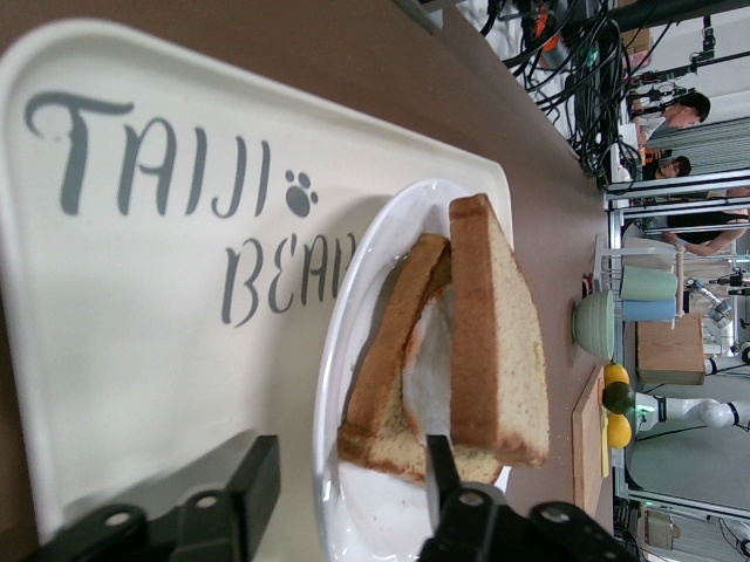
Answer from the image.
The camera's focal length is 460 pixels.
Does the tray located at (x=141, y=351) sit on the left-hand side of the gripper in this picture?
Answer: Yes.
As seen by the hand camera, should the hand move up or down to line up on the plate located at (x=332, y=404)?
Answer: The gripper should go up.
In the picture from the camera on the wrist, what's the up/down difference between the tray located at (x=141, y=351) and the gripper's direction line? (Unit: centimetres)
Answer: 4.5 centimetres up.
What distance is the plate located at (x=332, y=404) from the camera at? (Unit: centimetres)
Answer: Looks like 17.6 centimetres.
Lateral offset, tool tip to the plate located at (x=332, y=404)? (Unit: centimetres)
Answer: 0.8 centimetres to the left, approximately.
